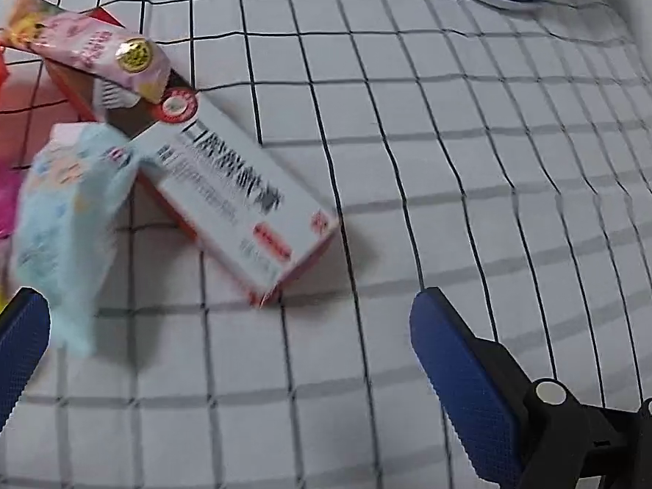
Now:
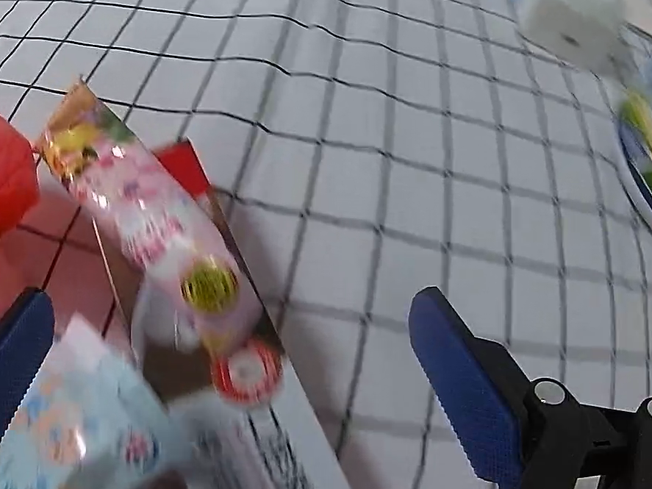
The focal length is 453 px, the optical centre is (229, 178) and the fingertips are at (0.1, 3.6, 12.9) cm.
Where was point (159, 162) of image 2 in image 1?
[86, 15]
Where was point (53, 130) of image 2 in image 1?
[11, 24]
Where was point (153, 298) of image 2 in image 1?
[104, 85]
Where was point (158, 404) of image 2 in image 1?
[125, 137]
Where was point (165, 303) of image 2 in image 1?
[112, 84]
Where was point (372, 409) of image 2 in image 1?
[279, 137]
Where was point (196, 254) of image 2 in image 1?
[123, 41]
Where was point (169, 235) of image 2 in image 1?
[104, 40]
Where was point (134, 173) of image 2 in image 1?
[72, 23]
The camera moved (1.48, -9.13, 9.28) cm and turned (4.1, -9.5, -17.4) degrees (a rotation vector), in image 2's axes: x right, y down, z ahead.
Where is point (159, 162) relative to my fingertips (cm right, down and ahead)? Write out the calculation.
Same point in image 1: (86, 15)
Lens distortion: too large to triangulate
Depth by eye ~ 18.2 cm
Right of the camera = (x - centre x) * depth / focal length = (159 - 229) * 18.2 / 453 = -2.8 cm
Down from the camera = (y - centre y) * depth / focal length = (162 - 178) * 18.2 / 453 = -0.6 cm
From the fingertips = (right, down, depth) - fingertips = (-2.8, -0.6, 18.2) - (0.1, 3.6, 12.9) = (-2.9, -4.2, 5.3) cm
Between the fingers? no
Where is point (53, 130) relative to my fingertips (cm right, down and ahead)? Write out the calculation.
Same point in image 1: (11, 24)
Lens distortion: too large to triangulate
Depth by eye ~ 18.9 cm
Right of the camera ~ -7.8 cm
Down from the camera ~ -2.1 cm
From the fingertips = (right, down, depth) - fingertips = (-7.8, -2.1, 18.9) - (0.1, 3.6, 12.9) = (-7.9, -5.7, 6.0) cm
Between the fingers? no
